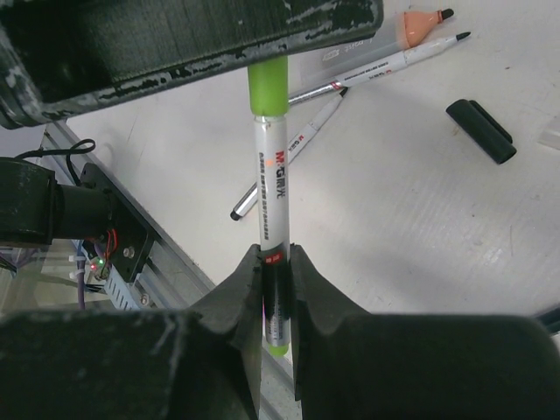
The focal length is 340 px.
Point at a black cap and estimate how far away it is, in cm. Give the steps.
Pixel: (471, 117)
Opposite edges: (456, 102), (511, 156)
Size in the image = sqrt((511 - 456)^2 + (156 - 102)^2) = 77 px
Real size ≈ 4.1 cm
Depth = focal length * real size / size in the image = 340 * 4.1 / 77 = 18.1 cm
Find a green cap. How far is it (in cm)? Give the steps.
Pixel: (269, 74)
Opposite edges: (249, 86), (287, 86)
Size in the image = 287 - 249 = 38 px
Real size ≈ 1.1 cm
Depth = focal length * real size / size in the image = 340 * 1.1 / 38 = 9.8 cm
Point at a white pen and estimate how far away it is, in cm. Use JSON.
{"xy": [313, 126], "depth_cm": 24.9}
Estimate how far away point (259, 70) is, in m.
0.091
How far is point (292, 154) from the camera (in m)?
0.258
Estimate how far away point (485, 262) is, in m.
0.180
